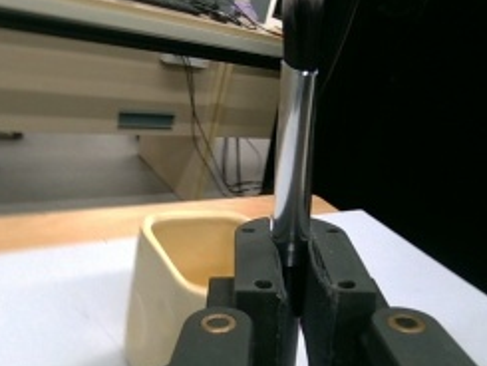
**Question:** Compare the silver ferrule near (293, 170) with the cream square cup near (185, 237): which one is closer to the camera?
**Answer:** silver ferrule

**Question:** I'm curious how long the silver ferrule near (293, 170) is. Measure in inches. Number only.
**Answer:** 1.6

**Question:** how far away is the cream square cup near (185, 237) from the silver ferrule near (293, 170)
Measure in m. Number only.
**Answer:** 0.209

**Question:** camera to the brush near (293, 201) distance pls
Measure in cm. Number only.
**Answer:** 9.3

